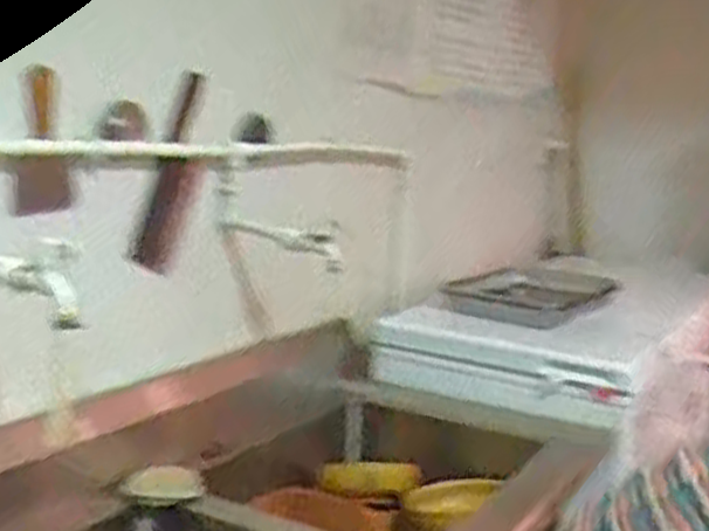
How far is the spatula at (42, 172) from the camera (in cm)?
121.7
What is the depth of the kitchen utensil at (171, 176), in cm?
140.9
